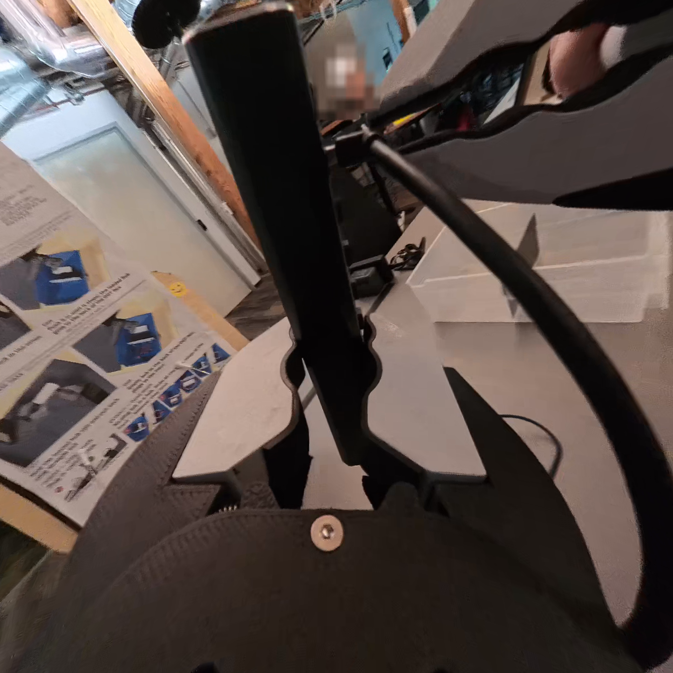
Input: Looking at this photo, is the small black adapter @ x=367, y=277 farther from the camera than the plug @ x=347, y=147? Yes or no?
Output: Yes.
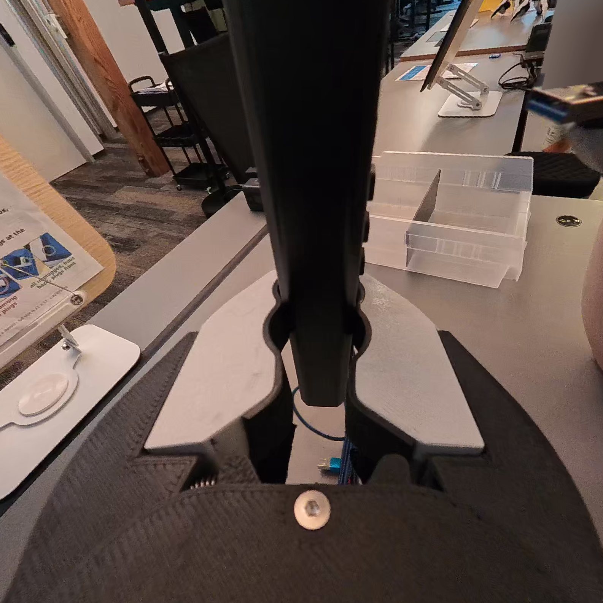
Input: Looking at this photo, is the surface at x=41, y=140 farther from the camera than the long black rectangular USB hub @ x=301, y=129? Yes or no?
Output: Yes.
